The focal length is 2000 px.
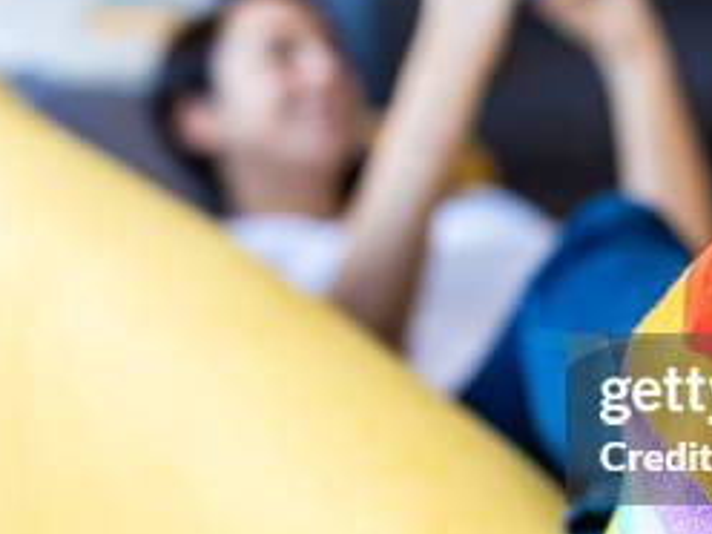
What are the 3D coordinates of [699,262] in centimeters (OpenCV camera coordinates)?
(12, 0, 68)

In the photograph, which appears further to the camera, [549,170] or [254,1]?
[549,170]

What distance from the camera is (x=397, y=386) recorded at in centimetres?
106

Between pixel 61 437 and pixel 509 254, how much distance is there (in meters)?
0.80

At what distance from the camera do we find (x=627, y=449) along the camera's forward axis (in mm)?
744

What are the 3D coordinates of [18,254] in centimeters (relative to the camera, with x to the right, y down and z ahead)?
(-21, -1, 127)

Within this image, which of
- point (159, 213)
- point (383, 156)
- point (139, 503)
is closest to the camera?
point (139, 503)

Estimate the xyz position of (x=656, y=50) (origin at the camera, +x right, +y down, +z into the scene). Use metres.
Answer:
(0.27, -0.20, 1.81)

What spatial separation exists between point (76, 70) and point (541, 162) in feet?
2.71

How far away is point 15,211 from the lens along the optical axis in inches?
51.6

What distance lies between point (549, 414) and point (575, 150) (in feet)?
7.94

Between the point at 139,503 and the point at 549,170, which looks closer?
the point at 139,503

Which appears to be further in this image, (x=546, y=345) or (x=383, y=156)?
(x=383, y=156)

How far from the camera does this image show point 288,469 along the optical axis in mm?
973

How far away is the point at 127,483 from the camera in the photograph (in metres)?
1.10

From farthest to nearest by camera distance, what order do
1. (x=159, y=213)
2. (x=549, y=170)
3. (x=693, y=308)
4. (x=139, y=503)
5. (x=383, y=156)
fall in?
(x=549, y=170) → (x=383, y=156) → (x=159, y=213) → (x=139, y=503) → (x=693, y=308)

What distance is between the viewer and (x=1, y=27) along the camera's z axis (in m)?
3.51

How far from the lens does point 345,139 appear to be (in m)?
1.95

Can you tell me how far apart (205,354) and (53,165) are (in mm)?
371

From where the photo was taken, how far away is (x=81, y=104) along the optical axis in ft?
7.04

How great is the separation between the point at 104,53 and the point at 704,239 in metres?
1.76

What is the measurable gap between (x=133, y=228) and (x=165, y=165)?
772 mm

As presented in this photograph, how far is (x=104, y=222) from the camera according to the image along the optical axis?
128 cm
